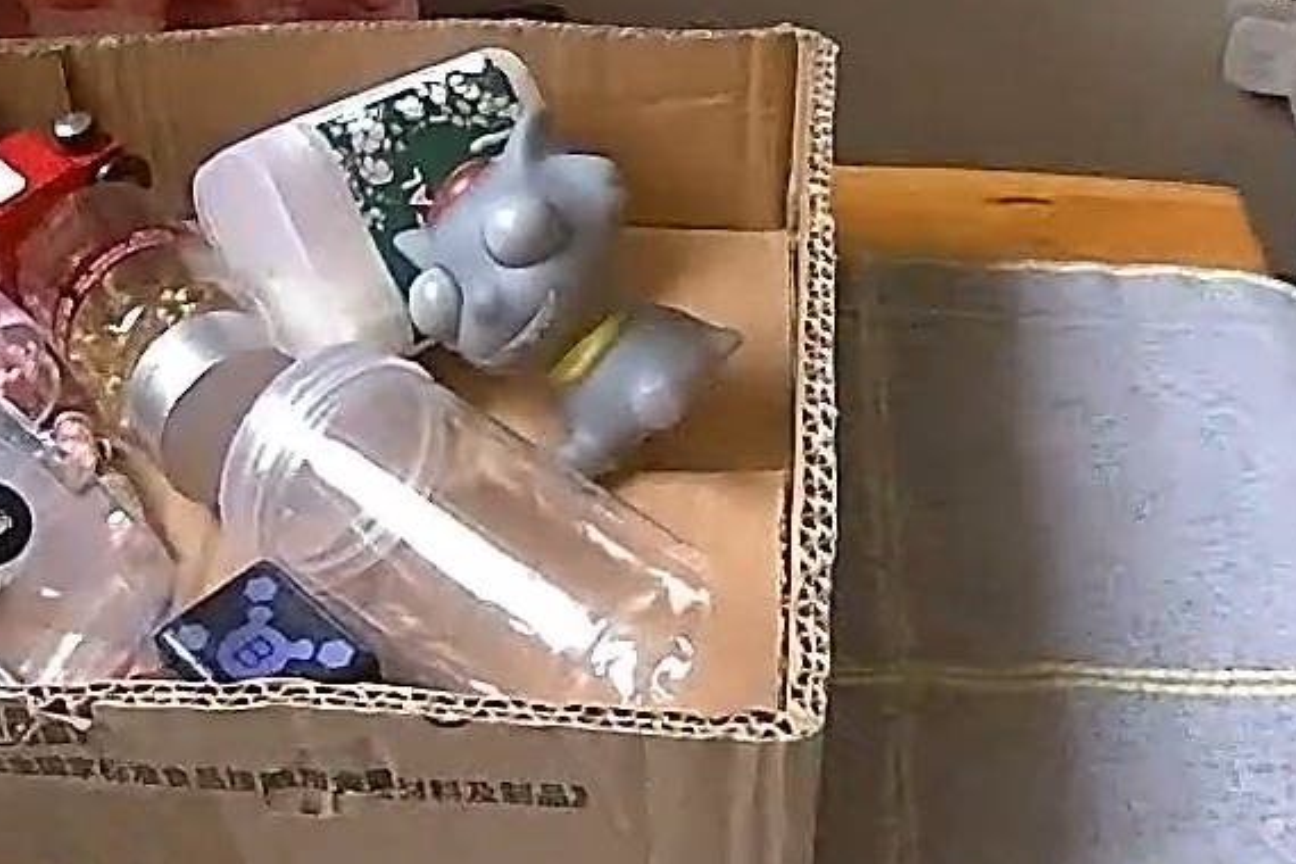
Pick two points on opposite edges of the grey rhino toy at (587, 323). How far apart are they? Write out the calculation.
True size ~ 7.2 cm
Endpoints: (452, 183), (679, 419)
Size in the image = sqrt((679 - 452)**2 + (419 - 183)**2) = 327 px
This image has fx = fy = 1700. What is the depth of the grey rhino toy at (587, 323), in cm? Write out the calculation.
Depth = focal length * true size / size in the image = 1700 * 7.2 / 327 = 37.4 cm
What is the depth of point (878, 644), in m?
0.376
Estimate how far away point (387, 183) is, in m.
0.390
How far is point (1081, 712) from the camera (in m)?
0.361
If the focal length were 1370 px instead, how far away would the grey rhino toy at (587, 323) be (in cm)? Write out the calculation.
Depth = focal length * true size / size in the image = 1370 * 7.2 / 327 = 30.2 cm
